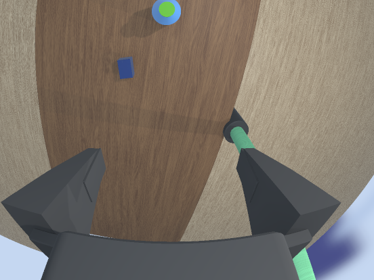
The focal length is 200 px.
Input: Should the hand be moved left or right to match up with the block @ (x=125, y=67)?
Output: left
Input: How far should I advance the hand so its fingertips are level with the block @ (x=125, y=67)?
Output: 41.7 centimetres
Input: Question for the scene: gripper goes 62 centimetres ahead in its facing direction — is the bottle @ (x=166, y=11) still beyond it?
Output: nope
